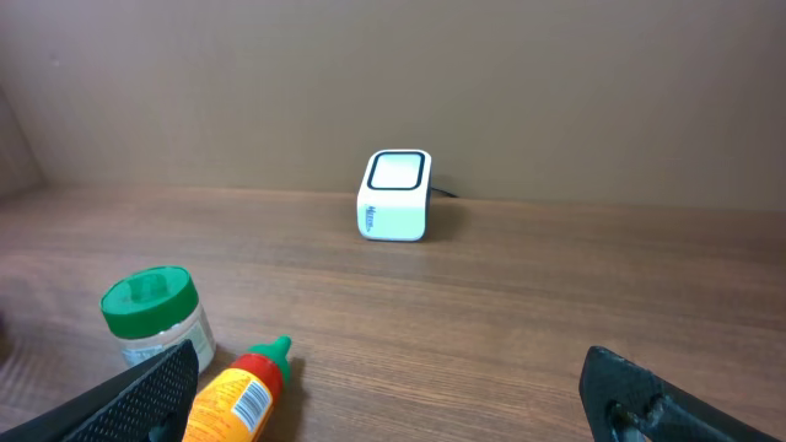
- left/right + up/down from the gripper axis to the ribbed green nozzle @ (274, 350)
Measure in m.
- 0.092 meters to the left, 0.153 meters down
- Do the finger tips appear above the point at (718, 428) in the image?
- yes
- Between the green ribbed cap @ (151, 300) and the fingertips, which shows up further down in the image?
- the fingertips
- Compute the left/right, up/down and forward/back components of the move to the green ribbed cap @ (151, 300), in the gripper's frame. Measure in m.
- 0.181 meters to the left, 0.109 meters down, 0.174 meters forward
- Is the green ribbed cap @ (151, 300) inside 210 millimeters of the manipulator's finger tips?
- no
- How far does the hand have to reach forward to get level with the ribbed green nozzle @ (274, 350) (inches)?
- 6.7 inches
